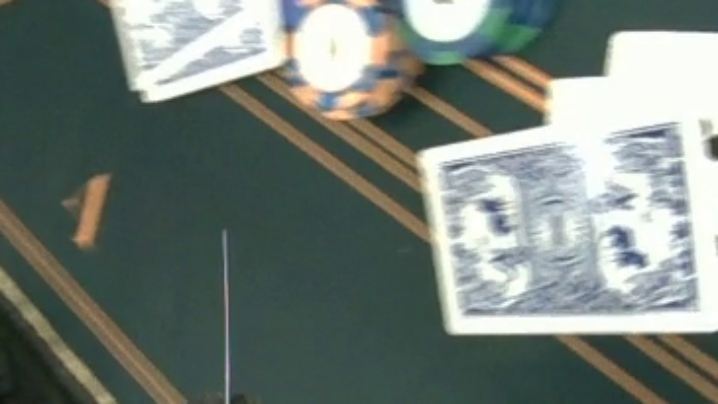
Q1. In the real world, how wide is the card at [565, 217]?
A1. I'd put it at 83 millimeters.

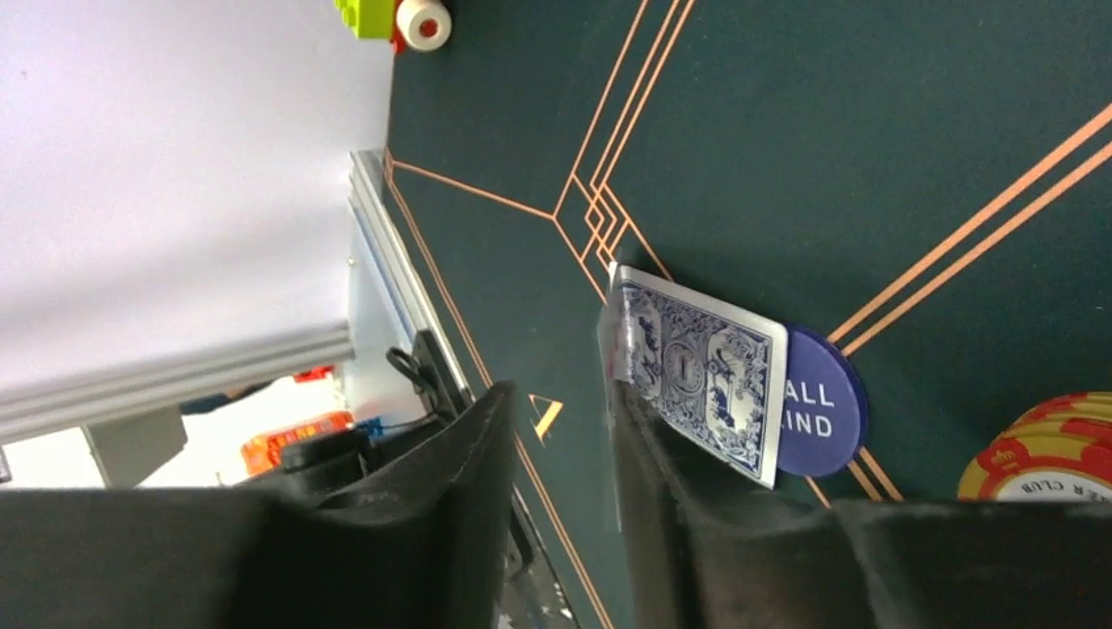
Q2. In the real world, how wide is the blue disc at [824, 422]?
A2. I'd put it at 23 millimeters.

